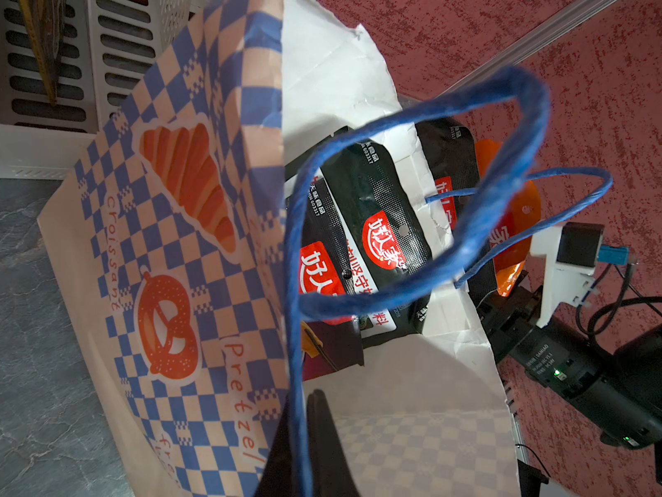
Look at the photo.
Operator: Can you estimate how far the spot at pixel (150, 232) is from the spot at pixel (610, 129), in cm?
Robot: 81.5
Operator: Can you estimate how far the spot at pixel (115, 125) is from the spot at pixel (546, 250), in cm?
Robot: 33.8
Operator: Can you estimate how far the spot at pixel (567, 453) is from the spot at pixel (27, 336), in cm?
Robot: 101.5
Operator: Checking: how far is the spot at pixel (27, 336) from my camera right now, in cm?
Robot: 23.0
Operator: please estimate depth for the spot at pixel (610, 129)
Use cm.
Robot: 59.7
